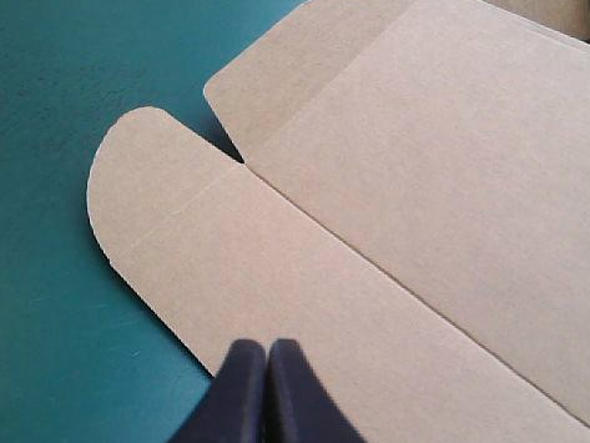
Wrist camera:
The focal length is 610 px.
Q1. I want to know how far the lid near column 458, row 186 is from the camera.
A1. 35.1 cm

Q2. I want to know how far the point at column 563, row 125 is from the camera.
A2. 35.0 cm

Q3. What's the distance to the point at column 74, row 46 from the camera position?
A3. 51.5 cm

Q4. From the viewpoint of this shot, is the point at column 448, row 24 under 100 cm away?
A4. yes

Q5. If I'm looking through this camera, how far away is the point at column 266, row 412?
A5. 9.8 cm

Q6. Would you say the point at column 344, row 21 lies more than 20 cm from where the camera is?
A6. yes

